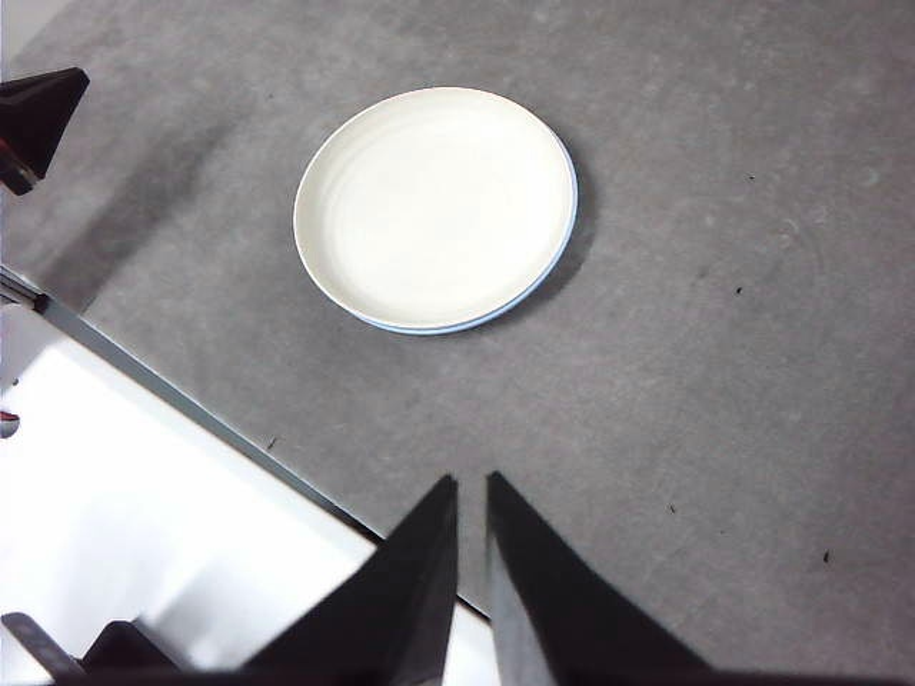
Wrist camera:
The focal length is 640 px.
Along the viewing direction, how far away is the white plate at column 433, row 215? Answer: About 48.3 cm.
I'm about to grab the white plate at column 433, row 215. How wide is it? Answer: I'd put it at 19.6 cm.
